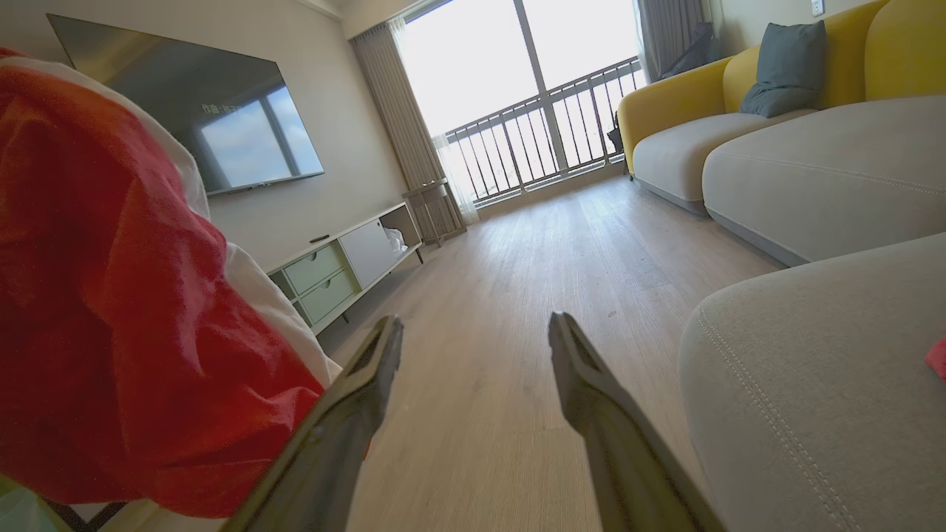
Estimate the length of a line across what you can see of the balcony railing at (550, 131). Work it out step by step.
Real span ≈ 75.5 cm
Edge pixels: (537, 96), (567, 176)
Apparent span = √((567 − 537)² + (176 − 96)²) = 85 px
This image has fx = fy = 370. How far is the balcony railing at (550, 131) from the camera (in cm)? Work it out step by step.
Distance = focal length × real span / apparent span = 370 × 75.5 / 85 = 328.6 cm
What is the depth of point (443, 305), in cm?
182.1
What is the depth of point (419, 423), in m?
1.021
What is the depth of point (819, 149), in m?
0.831
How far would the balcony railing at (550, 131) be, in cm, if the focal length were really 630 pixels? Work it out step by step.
Distance = focal length × real span / apparent span = 630 × 75.5 / 85 = 559.6 cm
